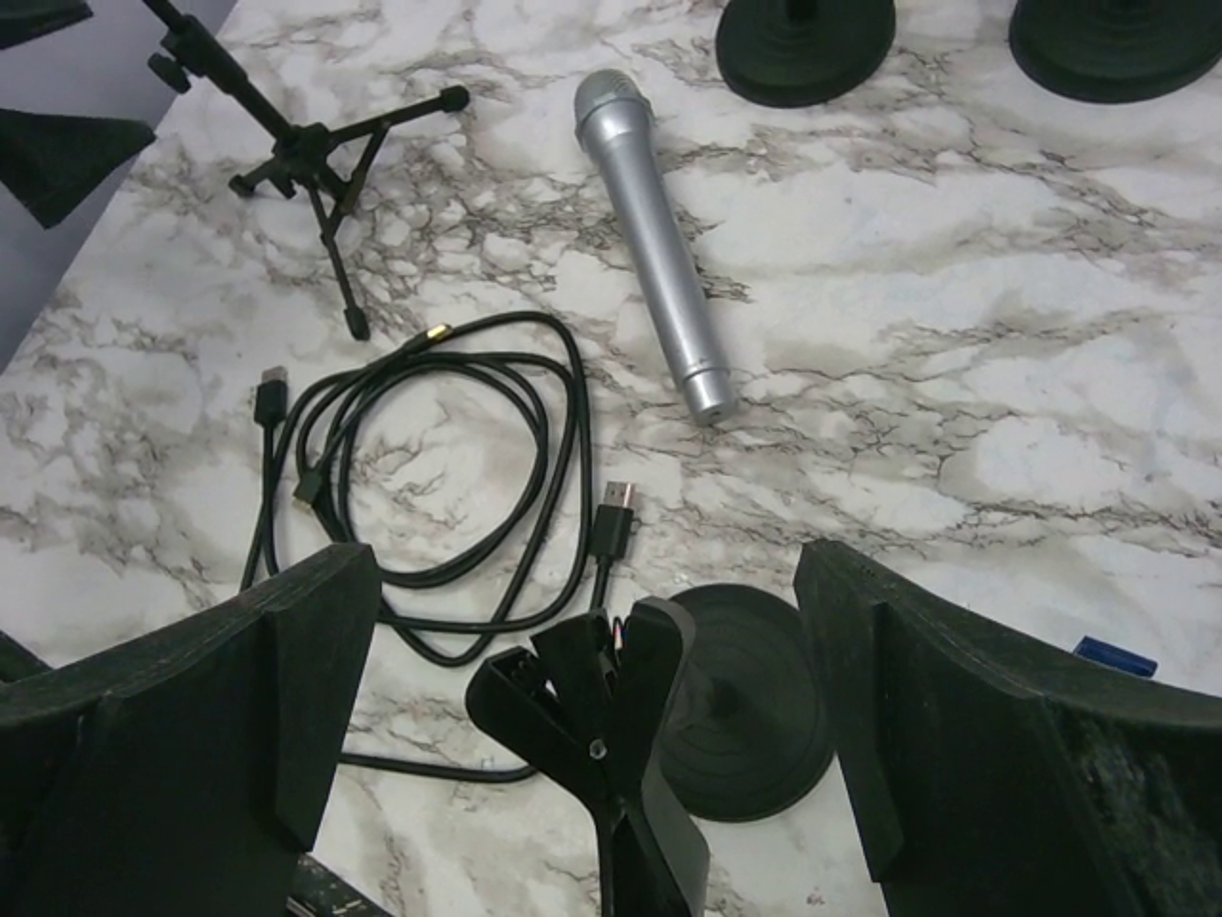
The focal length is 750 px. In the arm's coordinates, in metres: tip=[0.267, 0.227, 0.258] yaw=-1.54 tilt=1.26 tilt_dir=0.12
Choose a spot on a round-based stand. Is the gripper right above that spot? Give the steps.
Round-based stand: pixel (745, 740)
Spot straight below the gripper: (737, 672)
Offset right in the image: about 0.001 m
Offset up in the image: about -0.030 m
Image right, in the arm's axes = (cos(yaw), sin(yaw)) = (cos(-1.54), sin(-1.54)) = (0.031, -1.000)
Image up, in the arm's axes = (-sin(yaw), cos(yaw)) = (1.000, 0.031)
Move = offset right * image right + offset up * image up = 0.001 * (0.031, -1.000) + (-0.030) * (1.000, 0.031) = (-0.030, -0.002) m
New position = tip + move = (0.267, 0.227) + (-0.030, -0.002) = (0.237, 0.225) m
Length of the move = sqrt((-0.030)^2 + (-0.002)^2) = 0.030 m
Lined up (within 0.02 m)? 0.030 >= 0.02, so no
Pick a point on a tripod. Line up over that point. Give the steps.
Tripod: pixel (193, 48)
Spot straight below the gripper: (737, 672)
Offset right in the image: about -0.270 m
Offset up in the image: about 0.341 m
Image right, in the arm's axes = (cos(yaw), sin(yaw)) = (cos(-1.54), sin(-1.54)) = (0.031, -1.000)
Image up, in the arm's axes = (-sin(yaw), cos(yaw)) = (1.000, 0.031)
Move = offset right * image right + offset up * image up = -0.270 * (0.031, -1.000) + 0.341 * (1.000, 0.031) = (0.333, 0.281) m
New position = tip + move = (0.267, 0.227) + (0.333, 0.281) = (0.600, 0.508) m
Length of the move = sqrt(0.333^2 + 0.281^2) = 0.436 m
Lined up to begin with (within 0.02 m)? 0.436 >= 0.02, so no
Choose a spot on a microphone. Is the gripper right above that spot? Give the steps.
Microphone: pixel (613, 109)
Spot straight below the gripper: (737, 672)
Offset right in the image: about -0.045 m
Offset up in the image: about 0.319 m
Image right, in the arm's axes = (cos(yaw), sin(yaw)) = (cos(-1.54), sin(-1.54)) = (0.031, -1.000)
Image up, in the arm's axes = (-sin(yaw), cos(yaw)) = (1.000, 0.031)
Move = offset right * image right + offset up * image up = -0.045 * (0.031, -1.000) + 0.319 * (1.000, 0.031) = (0.318, 0.055) m
New position = tip + move = (0.267, 0.227) + (0.318, 0.055) = (0.585, 0.282) m
Length of the move = sqrt(0.318^2 + 0.055^2) = 0.323 m
Lined up (within 0.02 m)? 0.323 >= 0.02, so no
